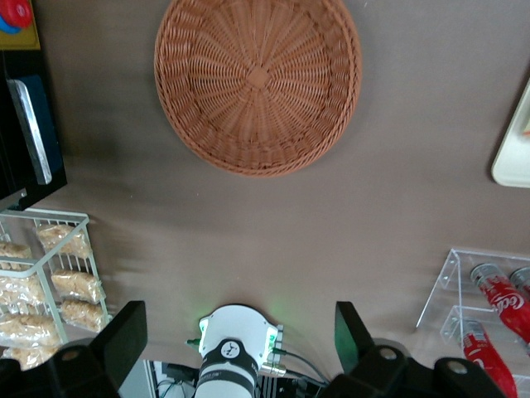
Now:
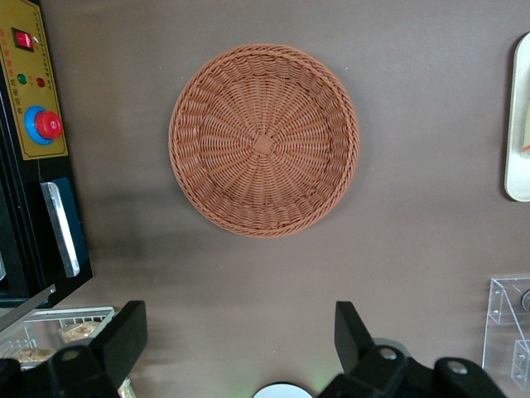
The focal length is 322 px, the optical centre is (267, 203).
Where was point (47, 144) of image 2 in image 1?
[14, 33]
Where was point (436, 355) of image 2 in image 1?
[383, 305]
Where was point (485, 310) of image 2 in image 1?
[437, 275]
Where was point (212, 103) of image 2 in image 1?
[208, 18]
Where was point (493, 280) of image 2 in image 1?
[452, 251]
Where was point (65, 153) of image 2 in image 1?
[37, 46]
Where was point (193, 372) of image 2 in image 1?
[161, 283]
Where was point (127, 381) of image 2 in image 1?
[99, 282]
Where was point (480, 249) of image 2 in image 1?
[450, 221]
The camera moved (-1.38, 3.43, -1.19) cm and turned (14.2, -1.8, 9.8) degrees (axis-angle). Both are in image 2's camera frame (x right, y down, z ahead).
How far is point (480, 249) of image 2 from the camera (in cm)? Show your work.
Same point in image 1: (450, 221)
Lens distortion: small
With the camera's turn undone = (450, 221) rotated by (-14.2, 1.8, -9.8) degrees = (478, 270)
Disparity in y = 270 − 249 = 21 px
Pixels from centre = 270 − 203 = 67 px
Depth = (focal length × move down − pixels from centre × move ahead) ÷ disparity = (322 × 3.43 − 67 × (-1.19)) ÷ 21 = (1104.46 − (-79.73)) ÷ 21 = 1184.19 ÷ 21 = 56.4 cm
